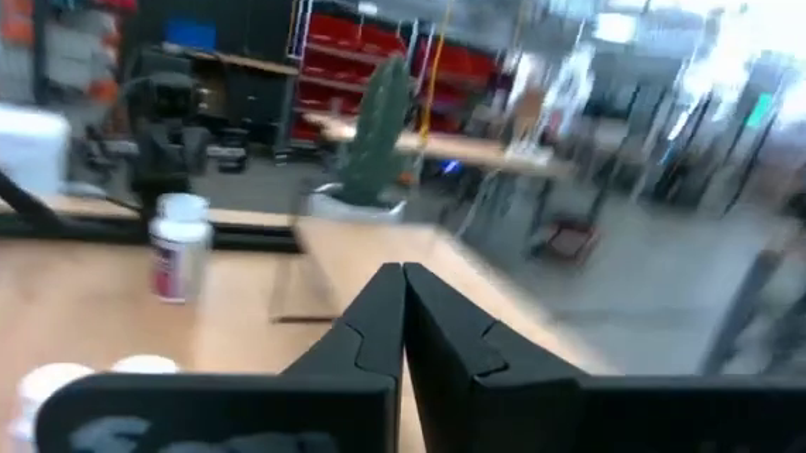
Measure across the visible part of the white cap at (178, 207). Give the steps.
Physical span ≈ 5.8 cm
Endpoints: (158, 207), (208, 207)
Span in pixels = 208 - 158 = 50 px
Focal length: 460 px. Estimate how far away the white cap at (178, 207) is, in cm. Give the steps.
Depth = focal length × physical span / span in pixels = 460 × 5.8 / 50 = 53.4 cm
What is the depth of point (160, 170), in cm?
53.3
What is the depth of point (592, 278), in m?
3.431
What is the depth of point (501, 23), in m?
4.280
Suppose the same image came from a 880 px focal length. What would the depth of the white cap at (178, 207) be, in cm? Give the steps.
Depth = focal length × physical span / span in pixels = 880 × 5.8 / 50 = 102.1 cm
